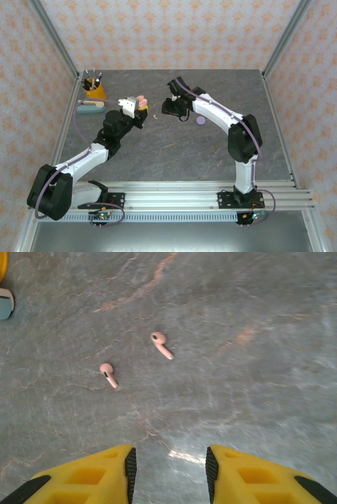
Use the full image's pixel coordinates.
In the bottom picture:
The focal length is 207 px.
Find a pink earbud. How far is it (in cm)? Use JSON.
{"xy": [161, 344], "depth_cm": 22.1}
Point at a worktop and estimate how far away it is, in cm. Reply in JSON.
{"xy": [253, 383], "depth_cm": 18.9}
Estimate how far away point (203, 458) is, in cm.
21.8
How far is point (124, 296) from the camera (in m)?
0.240
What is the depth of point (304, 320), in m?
0.166
